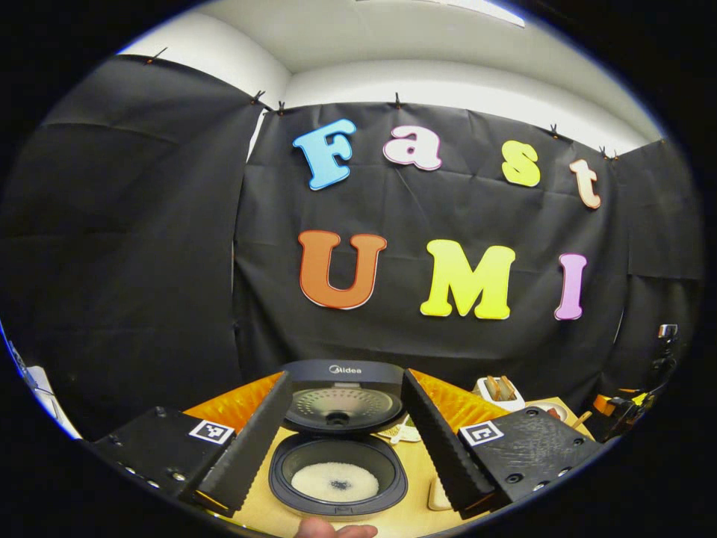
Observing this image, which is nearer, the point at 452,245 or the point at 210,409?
the point at 210,409

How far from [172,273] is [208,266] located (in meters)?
0.150

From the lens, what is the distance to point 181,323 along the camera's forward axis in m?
0.640

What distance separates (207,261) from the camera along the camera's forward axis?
2.413 feet

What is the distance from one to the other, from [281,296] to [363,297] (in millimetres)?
304

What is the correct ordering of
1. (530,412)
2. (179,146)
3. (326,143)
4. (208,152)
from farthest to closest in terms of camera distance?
(326,143)
(208,152)
(179,146)
(530,412)

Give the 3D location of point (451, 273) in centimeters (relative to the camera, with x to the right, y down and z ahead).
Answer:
(31.3, 1.8, 76.0)

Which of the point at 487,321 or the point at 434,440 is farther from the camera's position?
the point at 487,321

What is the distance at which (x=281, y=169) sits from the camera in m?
0.857

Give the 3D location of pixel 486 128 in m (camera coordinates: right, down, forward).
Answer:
(0.524, -0.651, 0.710)

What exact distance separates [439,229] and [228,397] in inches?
31.26

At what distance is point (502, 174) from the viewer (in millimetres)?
712

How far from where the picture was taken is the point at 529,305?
691mm

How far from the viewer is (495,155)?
710mm

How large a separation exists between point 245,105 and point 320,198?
0.636 metres

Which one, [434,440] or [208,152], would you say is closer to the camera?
[434,440]

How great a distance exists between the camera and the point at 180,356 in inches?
24.28

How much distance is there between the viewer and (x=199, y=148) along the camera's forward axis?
0.609 meters

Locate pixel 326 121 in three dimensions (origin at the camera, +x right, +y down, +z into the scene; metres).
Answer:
(-0.136, -0.711, 0.826)

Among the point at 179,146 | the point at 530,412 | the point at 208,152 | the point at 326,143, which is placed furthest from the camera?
the point at 326,143

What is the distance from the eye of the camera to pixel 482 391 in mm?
518

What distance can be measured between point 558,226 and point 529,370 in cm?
62.9

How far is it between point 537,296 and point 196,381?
4.342 ft
